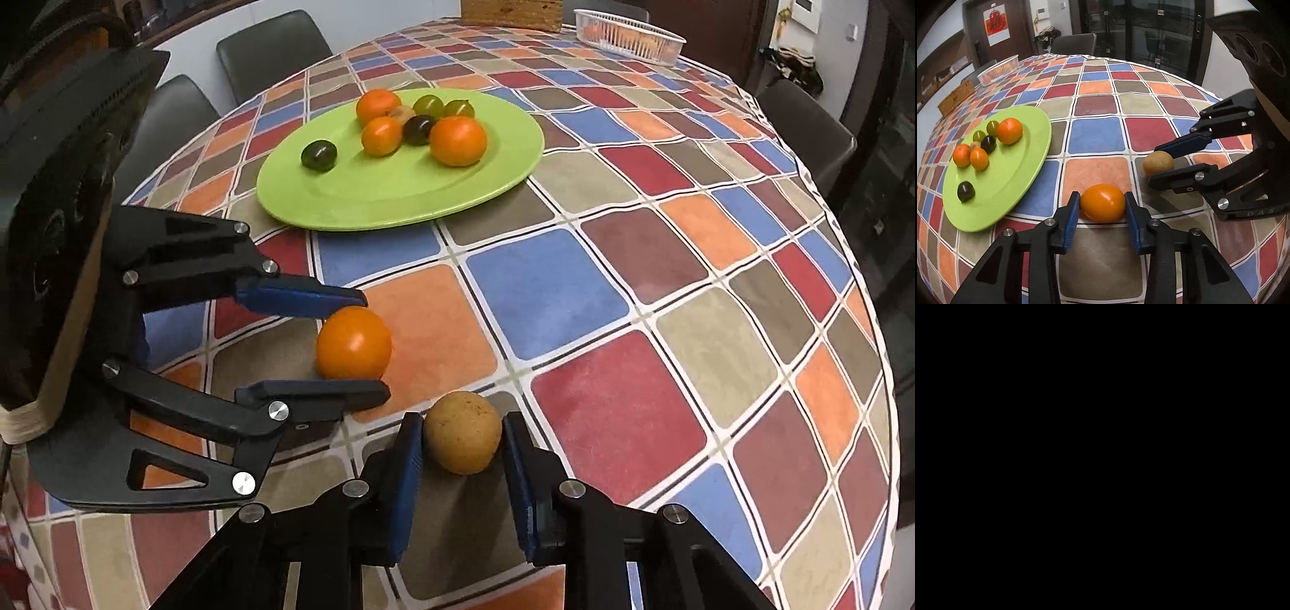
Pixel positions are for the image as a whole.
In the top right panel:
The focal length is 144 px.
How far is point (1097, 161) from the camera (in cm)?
16.0
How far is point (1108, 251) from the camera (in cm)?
10.2
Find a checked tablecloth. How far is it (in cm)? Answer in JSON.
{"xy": [1096, 135], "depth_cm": 18.5}
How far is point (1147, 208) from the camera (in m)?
0.12
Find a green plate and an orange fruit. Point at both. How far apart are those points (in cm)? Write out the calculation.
Green plate: at (1010, 187), depth ≈ 12.7 cm
Orange fruit: at (1102, 203), depth ≈ 10.2 cm
Gap in the image plane ≈ 9.7 cm
Depth gap = 12.7 − 10.2 = 2.5 cm
Distance = √(gap in the image plane² + depth gap²) = √(9.7² + 2.5²) = 10.0 cm
